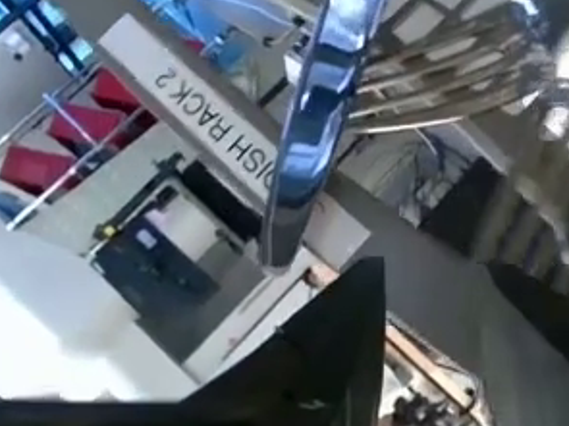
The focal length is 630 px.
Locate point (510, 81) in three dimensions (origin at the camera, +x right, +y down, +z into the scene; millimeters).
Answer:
(57, -33, 150)

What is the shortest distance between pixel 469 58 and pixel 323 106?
0.134 ft

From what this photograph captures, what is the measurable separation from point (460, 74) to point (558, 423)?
0.104m

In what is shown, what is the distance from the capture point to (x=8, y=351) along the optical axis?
11.910 ft

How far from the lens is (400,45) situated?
0.163 meters

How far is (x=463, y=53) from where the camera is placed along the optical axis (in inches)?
6.14

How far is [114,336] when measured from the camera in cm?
352.4

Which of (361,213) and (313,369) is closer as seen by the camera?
(313,369)

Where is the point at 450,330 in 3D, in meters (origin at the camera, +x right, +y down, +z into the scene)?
(0.037, 0.026, 0.137)

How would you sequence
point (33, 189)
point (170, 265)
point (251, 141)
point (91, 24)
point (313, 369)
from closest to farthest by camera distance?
point (313, 369) < point (251, 141) < point (91, 24) < point (170, 265) < point (33, 189)

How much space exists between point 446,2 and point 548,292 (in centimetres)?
10.5

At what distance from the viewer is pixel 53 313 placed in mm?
3644

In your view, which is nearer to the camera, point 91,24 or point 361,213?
point 361,213

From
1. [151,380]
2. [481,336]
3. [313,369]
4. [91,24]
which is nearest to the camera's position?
[313,369]

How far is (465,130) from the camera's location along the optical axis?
0.150 meters

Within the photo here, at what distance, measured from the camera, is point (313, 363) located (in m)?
0.070

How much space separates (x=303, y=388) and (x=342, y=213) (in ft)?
0.296

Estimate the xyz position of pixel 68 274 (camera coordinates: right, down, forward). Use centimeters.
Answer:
(-118.0, 33.9, 370.2)

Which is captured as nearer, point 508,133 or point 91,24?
point 508,133

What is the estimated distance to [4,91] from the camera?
3.738 m

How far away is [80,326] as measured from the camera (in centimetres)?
358.2

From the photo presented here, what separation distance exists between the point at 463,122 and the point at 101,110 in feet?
12.838
